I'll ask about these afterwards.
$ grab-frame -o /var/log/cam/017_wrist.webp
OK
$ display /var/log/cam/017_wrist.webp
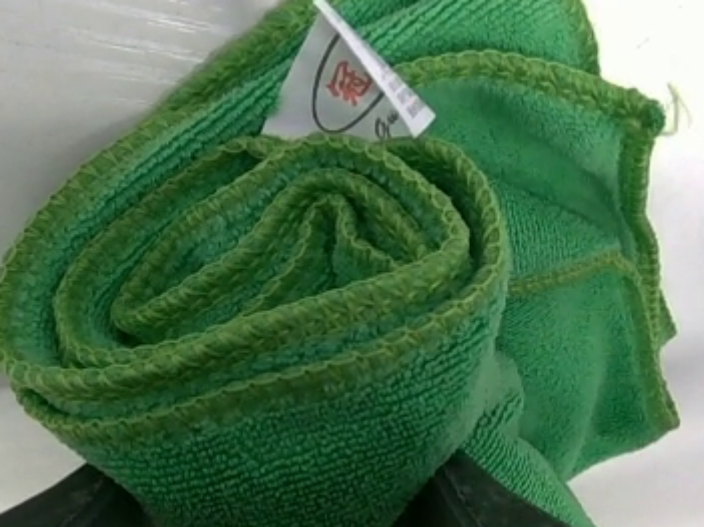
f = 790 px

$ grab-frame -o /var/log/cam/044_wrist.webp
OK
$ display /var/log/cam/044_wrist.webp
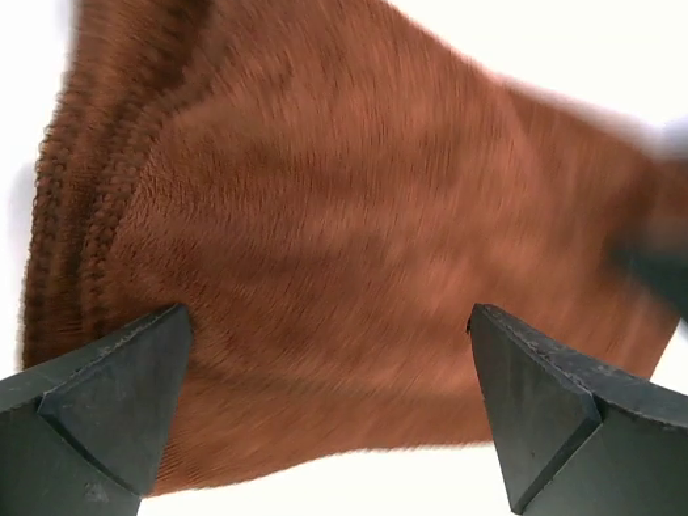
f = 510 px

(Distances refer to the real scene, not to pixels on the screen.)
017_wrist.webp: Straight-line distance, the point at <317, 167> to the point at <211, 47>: 1.2 inches.
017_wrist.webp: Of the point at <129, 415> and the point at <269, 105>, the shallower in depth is the point at <129, 415>.
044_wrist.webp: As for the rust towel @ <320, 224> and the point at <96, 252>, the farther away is the rust towel @ <320, 224>.
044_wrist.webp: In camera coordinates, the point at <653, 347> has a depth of 8.9 inches.
